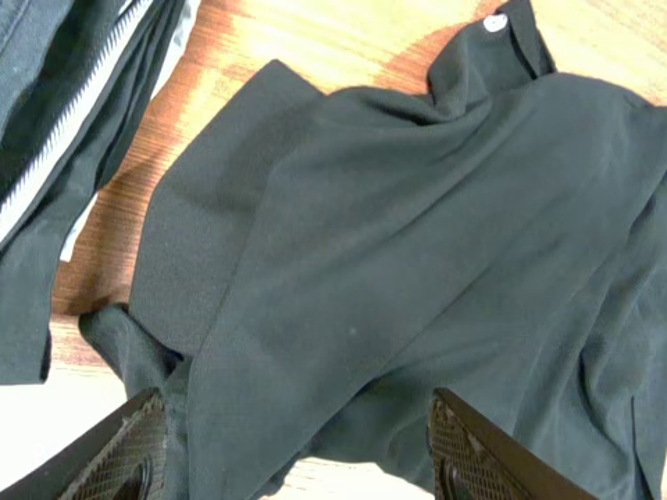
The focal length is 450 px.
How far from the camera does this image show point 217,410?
0.258 metres

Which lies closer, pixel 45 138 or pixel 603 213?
pixel 45 138

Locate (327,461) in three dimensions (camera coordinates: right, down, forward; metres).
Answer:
(-0.005, 0.140, 0.296)

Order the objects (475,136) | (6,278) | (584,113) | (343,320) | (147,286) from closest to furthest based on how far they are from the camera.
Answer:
(6,278)
(147,286)
(343,320)
(475,136)
(584,113)

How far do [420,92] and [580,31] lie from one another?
183mm

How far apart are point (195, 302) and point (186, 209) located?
0.183 ft

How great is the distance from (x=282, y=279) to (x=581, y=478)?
0.313 meters

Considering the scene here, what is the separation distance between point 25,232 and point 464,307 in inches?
11.04

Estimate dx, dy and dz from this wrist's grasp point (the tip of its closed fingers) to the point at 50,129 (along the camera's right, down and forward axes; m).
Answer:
(-0.113, -0.086, 0.089)

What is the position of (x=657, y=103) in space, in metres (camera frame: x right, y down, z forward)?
(0.306, -0.139, 0.446)

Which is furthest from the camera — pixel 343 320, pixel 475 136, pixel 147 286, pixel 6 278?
pixel 475 136

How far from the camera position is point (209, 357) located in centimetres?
25.8

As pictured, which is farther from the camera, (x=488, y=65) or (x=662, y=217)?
(x=662, y=217)

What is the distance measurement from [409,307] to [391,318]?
0.016m

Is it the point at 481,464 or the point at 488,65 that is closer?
the point at 481,464

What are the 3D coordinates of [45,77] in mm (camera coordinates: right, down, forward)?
(-122, -73, 181)

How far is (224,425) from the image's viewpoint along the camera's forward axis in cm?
26.0

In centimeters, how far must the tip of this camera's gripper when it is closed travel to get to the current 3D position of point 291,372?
18.8

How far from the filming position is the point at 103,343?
24.3cm

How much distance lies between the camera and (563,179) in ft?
1.219

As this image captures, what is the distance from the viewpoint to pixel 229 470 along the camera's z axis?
0.260m

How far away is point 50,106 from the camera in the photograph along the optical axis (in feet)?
0.603

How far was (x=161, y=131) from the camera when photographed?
0.261 m

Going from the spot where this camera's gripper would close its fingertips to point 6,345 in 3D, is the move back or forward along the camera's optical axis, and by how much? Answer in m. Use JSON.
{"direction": "forward", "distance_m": 0.079}

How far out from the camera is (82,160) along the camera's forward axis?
192 millimetres

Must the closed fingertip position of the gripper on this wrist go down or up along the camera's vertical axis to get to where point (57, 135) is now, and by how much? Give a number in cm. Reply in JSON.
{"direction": "up", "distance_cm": 8.3}

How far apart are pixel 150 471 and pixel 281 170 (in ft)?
0.714
